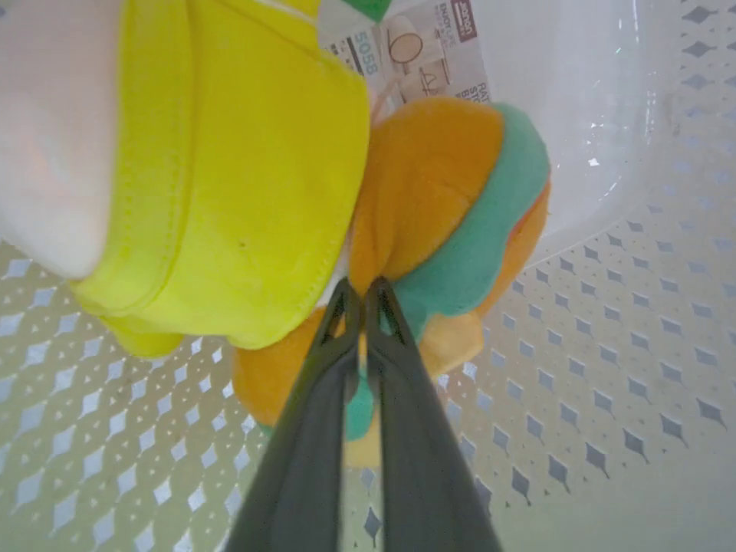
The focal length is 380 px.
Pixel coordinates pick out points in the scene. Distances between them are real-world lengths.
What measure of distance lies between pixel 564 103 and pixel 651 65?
0.118ft

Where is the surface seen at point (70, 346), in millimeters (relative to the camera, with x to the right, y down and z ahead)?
(-115, 27, 145)

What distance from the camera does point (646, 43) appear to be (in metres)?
0.16

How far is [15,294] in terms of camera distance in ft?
0.45

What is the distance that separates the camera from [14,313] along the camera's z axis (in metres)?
0.14

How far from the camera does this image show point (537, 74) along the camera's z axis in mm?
171

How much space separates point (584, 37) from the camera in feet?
0.54

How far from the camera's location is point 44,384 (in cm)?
13.4

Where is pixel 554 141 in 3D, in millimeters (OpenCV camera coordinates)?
(90, -65, 181)

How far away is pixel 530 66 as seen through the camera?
0.17 meters

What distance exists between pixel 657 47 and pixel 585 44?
29mm

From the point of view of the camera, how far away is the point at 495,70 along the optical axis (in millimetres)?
172

